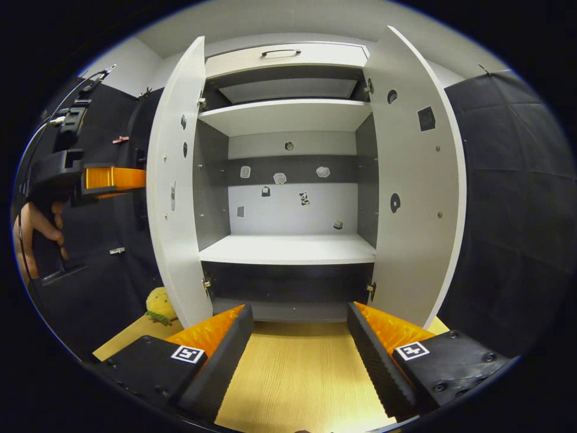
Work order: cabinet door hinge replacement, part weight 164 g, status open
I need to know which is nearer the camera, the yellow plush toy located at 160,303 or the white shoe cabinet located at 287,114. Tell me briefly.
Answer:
The white shoe cabinet is closer to the camera.
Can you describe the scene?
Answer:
A white cabinet with both doors open stands on a light wood-look surface, with stickers on its inner walls and doors. Black and orange gripper fingers reach in from the bottom, and dark sheeting hangs on both sides. A hand and another black and orange device are visible at the left.
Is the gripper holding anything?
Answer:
No, the gripper's fingers are open and empty.
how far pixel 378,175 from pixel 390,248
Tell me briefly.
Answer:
Around 228 mm, point to point.
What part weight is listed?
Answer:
164 g
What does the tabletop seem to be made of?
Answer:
Light wood or wood-look laminate
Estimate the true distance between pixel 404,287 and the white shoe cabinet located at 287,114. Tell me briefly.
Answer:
Approximately 583 mm.
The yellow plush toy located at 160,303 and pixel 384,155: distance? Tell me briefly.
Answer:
About 952 mm, straight-line.
